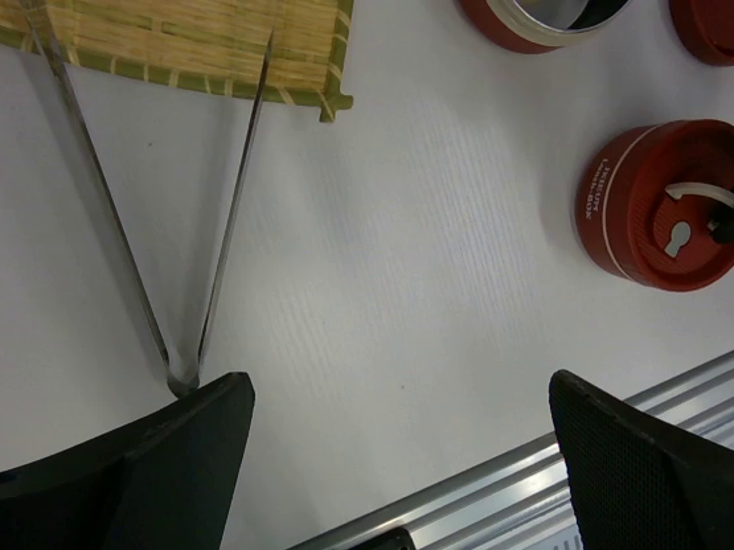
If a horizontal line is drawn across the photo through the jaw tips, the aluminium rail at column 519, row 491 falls below it.
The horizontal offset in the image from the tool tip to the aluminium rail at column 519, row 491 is 10.7 centimeters right.
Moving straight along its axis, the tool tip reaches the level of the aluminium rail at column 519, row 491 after 9.2 centimeters.
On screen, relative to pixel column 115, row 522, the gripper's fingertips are higher.
